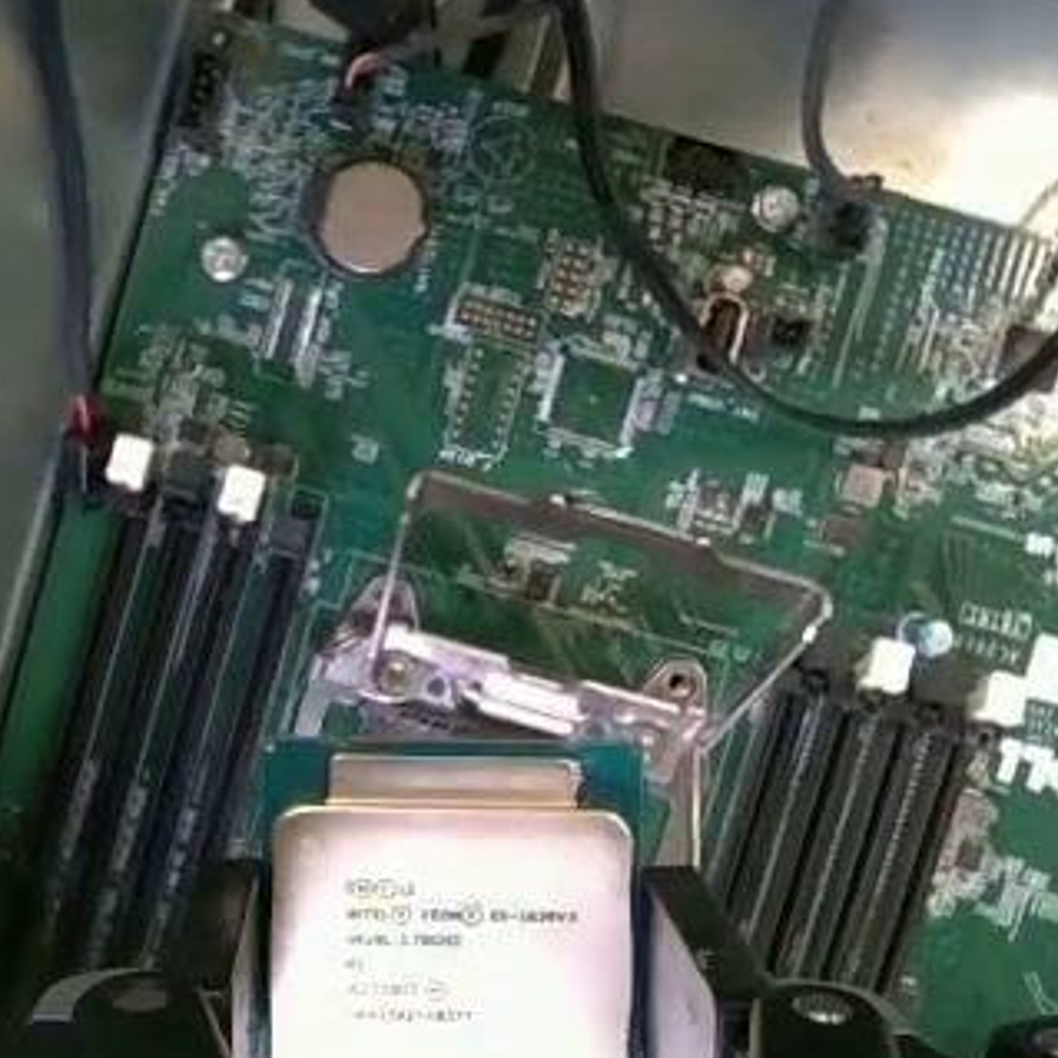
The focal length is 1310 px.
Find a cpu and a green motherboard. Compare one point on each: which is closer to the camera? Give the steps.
Cpu: pixel (452, 970), depth ≈ 13.7 cm
Green motherboard: pixel (674, 363), depth ≈ 24.0 cm
Compare the depths: 13.7 < 24.0
Closer to the camera: cpu
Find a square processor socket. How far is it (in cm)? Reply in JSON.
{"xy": [568, 605], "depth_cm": 24.3}
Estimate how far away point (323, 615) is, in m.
0.245
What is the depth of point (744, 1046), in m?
0.108
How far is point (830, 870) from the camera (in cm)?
24.0
